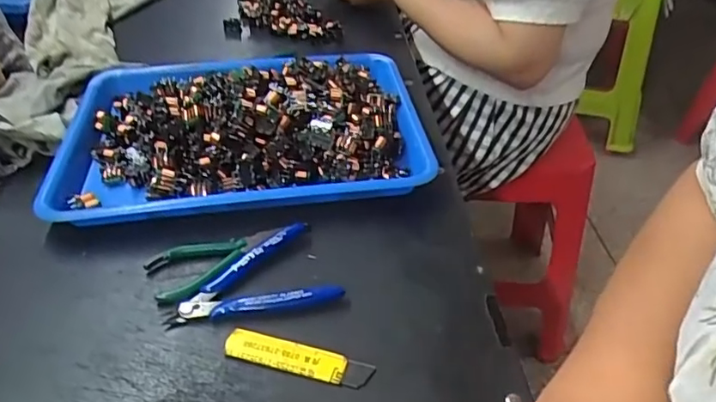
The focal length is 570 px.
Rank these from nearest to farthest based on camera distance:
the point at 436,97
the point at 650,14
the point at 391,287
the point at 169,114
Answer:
1. the point at 391,287
2. the point at 169,114
3. the point at 436,97
4. the point at 650,14

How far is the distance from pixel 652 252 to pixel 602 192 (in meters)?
1.272

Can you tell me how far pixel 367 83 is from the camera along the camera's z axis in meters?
0.566

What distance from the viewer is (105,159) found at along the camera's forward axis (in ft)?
1.665

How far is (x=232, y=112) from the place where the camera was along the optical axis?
485 mm

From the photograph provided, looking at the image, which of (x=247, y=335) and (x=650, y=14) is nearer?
(x=247, y=335)

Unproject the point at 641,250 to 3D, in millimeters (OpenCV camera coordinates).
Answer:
(172, 30, 343)

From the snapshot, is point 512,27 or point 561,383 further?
point 512,27

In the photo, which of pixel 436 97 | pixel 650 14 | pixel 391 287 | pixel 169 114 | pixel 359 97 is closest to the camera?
pixel 391 287

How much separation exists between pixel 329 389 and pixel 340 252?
11.5 cm

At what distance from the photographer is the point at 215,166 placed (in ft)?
1.571

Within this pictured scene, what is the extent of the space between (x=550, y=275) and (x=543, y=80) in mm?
423

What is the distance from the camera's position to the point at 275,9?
74.7 centimetres

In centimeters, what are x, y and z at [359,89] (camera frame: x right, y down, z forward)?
(0.1, -10.9, 55.5)

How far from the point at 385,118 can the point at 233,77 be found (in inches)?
5.73

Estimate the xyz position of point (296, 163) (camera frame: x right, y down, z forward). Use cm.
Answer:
(-5.3, -3.2, 48.5)

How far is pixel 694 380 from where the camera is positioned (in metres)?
0.227

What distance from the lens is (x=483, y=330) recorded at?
38.2cm

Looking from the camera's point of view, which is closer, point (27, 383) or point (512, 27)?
point (27, 383)

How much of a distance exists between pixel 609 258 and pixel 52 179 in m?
1.298

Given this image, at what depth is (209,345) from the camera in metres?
0.378

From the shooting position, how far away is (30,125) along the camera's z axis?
533mm

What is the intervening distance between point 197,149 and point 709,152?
0.371m
